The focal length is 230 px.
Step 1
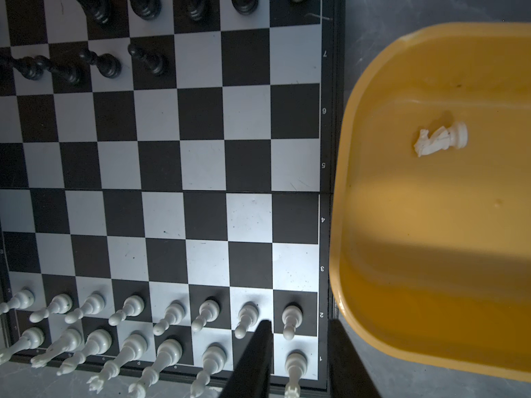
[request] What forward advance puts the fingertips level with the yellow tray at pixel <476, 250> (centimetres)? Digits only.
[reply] 7.9
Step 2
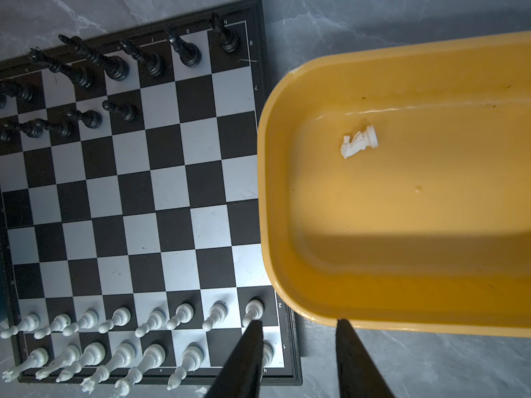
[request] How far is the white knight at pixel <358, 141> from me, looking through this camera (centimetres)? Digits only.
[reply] 19.5
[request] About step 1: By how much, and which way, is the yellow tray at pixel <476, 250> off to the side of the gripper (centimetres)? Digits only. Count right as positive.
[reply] 13.8
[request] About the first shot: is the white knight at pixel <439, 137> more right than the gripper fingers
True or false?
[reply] True
